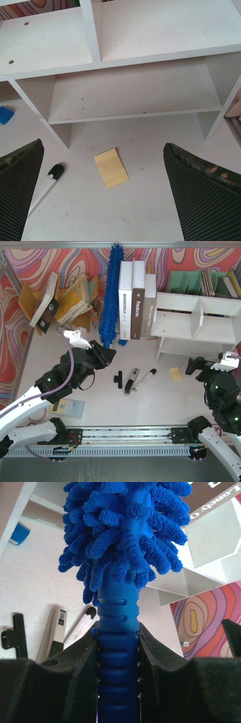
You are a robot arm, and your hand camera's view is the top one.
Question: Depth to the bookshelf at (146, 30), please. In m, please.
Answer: Approximately 0.275 metres.

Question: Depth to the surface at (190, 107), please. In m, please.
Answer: Approximately 0.352 metres.

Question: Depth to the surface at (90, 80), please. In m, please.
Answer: Approximately 0.412 metres.

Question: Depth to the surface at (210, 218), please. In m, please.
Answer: Approximately 0.088 metres.

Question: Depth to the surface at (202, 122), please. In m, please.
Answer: Approximately 0.451 metres.

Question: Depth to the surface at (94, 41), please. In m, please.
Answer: Approximately 0.227 metres.

